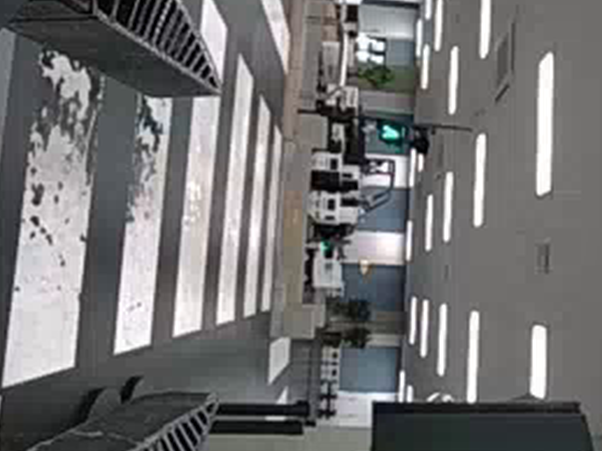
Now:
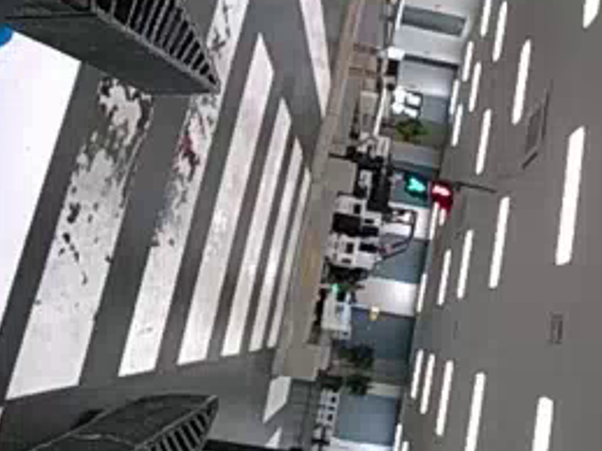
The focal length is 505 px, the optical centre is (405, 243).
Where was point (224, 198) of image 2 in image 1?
[194, 165]
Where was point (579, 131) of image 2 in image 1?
[548, 57]
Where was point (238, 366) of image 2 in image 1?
[235, 332]
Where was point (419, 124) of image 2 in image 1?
[386, 70]
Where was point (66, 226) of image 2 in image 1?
[32, 209]
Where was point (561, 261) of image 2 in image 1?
[541, 191]
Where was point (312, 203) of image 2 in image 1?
[287, 162]
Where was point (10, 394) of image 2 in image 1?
[5, 381]
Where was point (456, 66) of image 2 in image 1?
[418, 4]
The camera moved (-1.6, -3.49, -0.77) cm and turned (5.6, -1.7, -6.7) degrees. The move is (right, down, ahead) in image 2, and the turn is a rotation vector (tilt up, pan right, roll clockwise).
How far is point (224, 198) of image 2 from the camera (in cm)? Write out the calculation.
Same point in image 1: (194, 165)
Lens distortion: small
Corrected for the turn = (194, 165) rotated by (-5.6, 1.7, 6.7) degrees = (221, 193)
Shift in y = 193 - 198 = -5 px, too small to triangulate
Depth: about 330.8 cm
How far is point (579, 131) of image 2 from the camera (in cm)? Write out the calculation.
Same point in image 1: (548, 57)
Lens distortion: small
Corrected for the turn = (548, 57) rotated by (-5.6, 1.7, 6.7) degrees = (577, 128)
Shift in y = 128 - 131 = -3 px, too small to triangulate
Depth: about 456.5 cm
